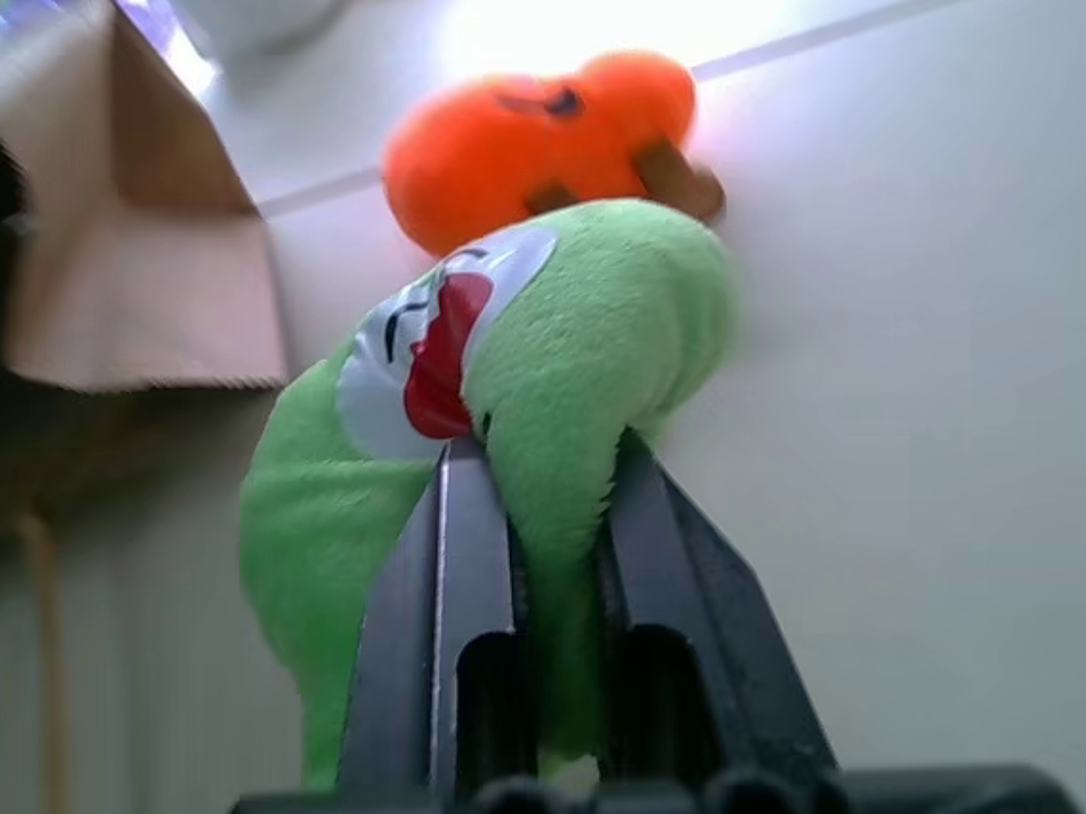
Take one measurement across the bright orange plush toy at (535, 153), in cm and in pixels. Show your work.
Physical size ≈ 9.0 cm
Endpoints: (385, 174), (687, 133)
Size in the image = √((687 − 385)² + (174 − 133)²) = 305 px
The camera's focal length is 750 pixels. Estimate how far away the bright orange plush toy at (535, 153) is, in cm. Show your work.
Distance from the camera = focal length × physical size ÷ size in the image = 750 × 9.0 ÷ 305 = 22.1 cm
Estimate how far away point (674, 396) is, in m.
0.094
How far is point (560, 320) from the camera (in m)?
0.085
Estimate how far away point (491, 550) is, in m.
0.068
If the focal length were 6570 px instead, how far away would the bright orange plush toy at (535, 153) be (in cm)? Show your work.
Distance from the camera = focal length × physical size ÷ size in the image = 6570 × 9.0 ÷ 305 = 193.9 cm
